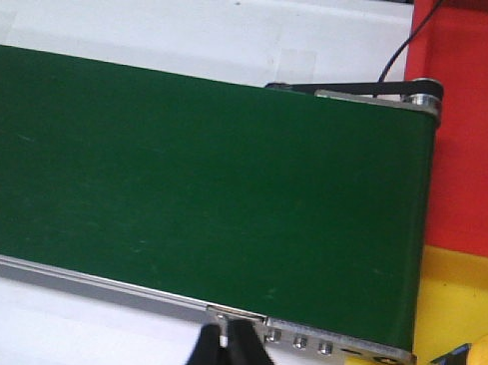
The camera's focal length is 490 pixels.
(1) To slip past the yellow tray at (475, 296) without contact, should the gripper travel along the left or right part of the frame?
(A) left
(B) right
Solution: A
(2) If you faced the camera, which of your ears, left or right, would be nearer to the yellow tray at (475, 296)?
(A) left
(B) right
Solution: A
